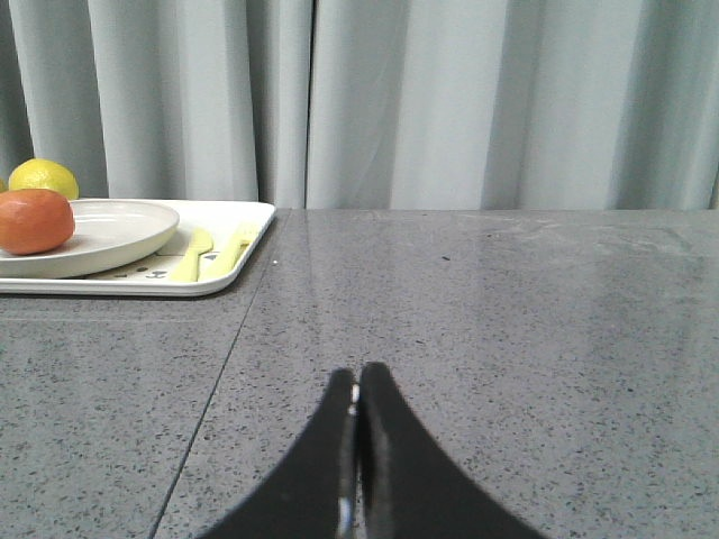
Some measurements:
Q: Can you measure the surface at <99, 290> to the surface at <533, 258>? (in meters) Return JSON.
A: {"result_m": 0.390}
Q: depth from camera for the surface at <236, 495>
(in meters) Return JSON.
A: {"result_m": 0.240}
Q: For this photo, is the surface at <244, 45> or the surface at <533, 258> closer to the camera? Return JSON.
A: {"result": "surface at <533, 258>"}
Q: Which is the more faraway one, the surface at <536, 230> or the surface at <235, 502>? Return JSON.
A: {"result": "surface at <536, 230>"}
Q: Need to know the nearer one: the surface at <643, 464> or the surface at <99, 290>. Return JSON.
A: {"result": "surface at <643, 464>"}
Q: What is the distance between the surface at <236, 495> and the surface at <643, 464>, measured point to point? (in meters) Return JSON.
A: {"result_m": 0.188}
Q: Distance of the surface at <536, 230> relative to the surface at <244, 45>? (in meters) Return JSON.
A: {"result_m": 0.407}
